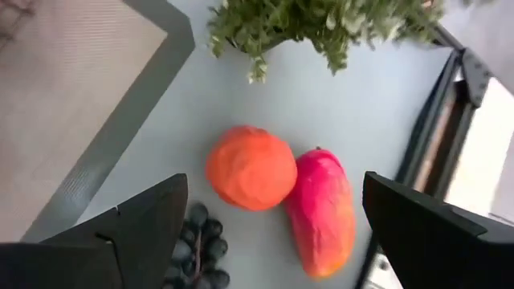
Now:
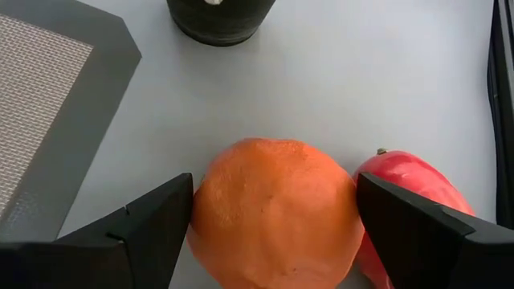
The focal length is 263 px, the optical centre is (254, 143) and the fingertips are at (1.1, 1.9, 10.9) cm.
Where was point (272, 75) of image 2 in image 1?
[272, 81]
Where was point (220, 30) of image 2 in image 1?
[247, 46]
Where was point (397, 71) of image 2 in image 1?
[354, 99]
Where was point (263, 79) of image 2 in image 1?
[265, 82]
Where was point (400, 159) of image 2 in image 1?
[324, 155]
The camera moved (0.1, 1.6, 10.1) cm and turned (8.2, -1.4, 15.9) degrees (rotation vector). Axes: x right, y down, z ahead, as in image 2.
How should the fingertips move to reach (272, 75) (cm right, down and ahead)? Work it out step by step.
Same point in image 1: (272, 81)
Lens distortion: small
Corrected for the turn = (272, 81) rotated by (-8.2, 1.4, -15.9) degrees = (266, 116)
Shift in y = 116 − 75 = 41 px
Pixels from centre = 116 − 143 = -27 px
Depth = (focal length × move down − pixels from centre × move ahead) ÷ shift = (263 × 1.6 − (-27) × 10.1) ÷ 41 = (420.8 − (-272.7)) ÷ 41 = 693.5 ÷ 41 = 16.9 cm
Right of the camera = (x − centre x) × depth ÷ focal length = (272 − 254) × 16.9 ÷ 263 = 1.2 cm
Down from the camera = (y − centre y) × depth ÷ focal length = (75 − 143) × 16.9 ÷ 263 = -4.4 cm
Offset = (right, down, depth) − fingertips = (1.2, -4.4, 16.9) − (1.1, 1.9, 10.9) = (0.1, -6.3, 6.0) cm
If I closed now, would that point be between the fingertips? no
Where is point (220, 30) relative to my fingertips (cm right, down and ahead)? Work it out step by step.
Same point in image 1: (247, 46)
Lens distortion: small
Corrected for the turn = (247, 46) rotated by (-8.2, 1.4, -15.9) degrees = (233, 91)
Shift in y = 91 − 30 = 61 px
Pixels from centre = 91 − 143 = -52 px
Depth = (focal length × move down − pixels from centre × move ahead) ÷ shift = (263 × 1.6 − (-52) × 10.1) ÷ 61 = (420.8 − (-525.2)) ÷ 61 = 946 ÷ 61 = 15.5 cm
Right of the camera = (x − centre x) × depth ÷ focal length = (220 − 254) × 15.5 ÷ 263 = -2.0 cm
Down from the camera = (y − centre y) × depth ÷ focal length = (30 − 143) × 15.5 ÷ 263 = -6.7 cm
Offset = (right, down, depth) − fingertips = (-2.0, -6.7, 15.5) − (1.1, 1.9, 10.9) = (-3.1, -8.6, 4.6) cm
If I closed now, would that point be between the fingertips? no
